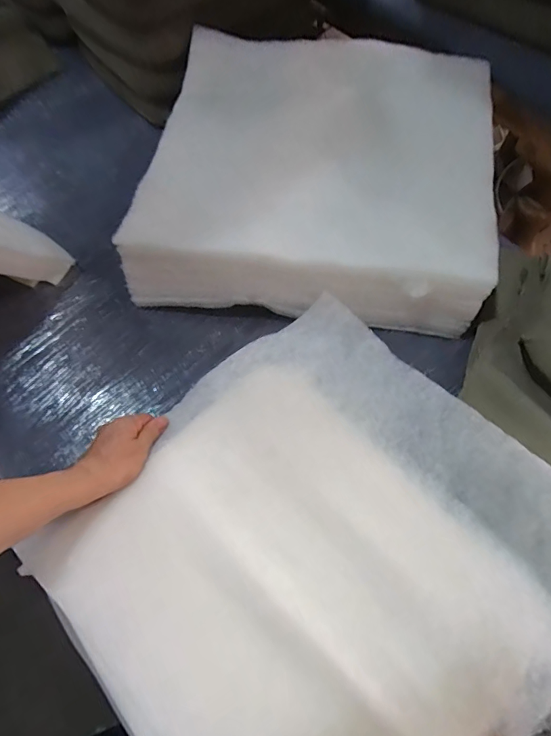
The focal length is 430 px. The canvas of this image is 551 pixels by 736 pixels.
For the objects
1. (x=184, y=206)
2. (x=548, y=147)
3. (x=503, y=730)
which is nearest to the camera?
(x=503, y=730)

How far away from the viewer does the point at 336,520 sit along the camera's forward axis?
1.699 ft

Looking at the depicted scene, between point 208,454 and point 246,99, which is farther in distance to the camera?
point 246,99

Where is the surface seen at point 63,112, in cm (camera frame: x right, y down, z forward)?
(-48.2, -58.1, 97.6)

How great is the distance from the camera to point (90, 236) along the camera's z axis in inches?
32.12

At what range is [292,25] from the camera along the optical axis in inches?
35.90

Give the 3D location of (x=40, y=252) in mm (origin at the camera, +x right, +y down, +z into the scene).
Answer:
(-371, -182, 678)

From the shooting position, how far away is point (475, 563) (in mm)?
473

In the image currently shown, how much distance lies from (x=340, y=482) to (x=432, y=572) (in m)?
0.138

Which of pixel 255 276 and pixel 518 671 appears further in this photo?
pixel 255 276

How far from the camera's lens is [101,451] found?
0.528 metres

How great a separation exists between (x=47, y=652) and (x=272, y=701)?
1047 mm

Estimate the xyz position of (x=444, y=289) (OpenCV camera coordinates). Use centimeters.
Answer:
(23.6, -10.9, 59.9)

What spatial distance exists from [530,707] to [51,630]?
123.8 centimetres

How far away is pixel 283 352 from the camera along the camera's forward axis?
2.021ft

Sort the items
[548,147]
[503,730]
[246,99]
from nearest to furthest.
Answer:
1. [503,730]
2. [246,99]
3. [548,147]

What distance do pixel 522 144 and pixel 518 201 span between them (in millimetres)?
189

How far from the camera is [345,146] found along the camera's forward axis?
0.688 metres

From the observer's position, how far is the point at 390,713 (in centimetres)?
43.1

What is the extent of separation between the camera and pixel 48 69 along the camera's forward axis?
102.0 centimetres

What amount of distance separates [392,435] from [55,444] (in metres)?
0.488

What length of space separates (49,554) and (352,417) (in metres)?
0.398
